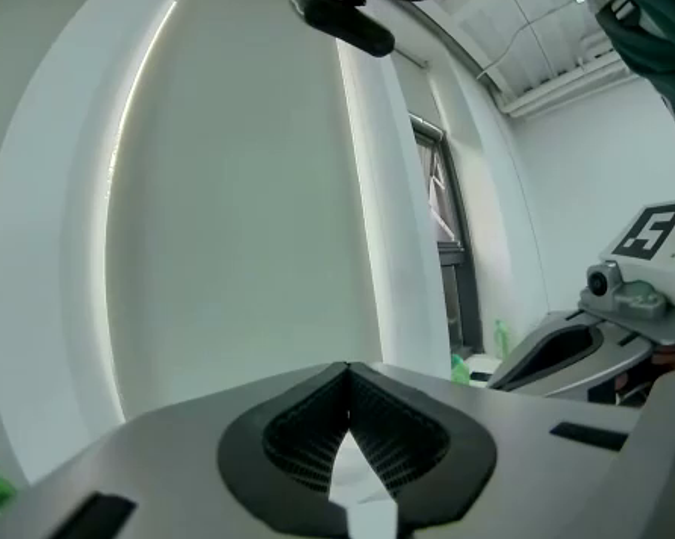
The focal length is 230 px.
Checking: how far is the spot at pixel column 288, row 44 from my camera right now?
690 millimeters
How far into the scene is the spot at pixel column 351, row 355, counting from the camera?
702 millimeters
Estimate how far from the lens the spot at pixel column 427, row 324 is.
652 millimeters
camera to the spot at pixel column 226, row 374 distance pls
519 millimeters
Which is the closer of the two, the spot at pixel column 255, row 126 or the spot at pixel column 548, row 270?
the spot at pixel column 255, row 126
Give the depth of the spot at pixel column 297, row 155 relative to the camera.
681 millimeters
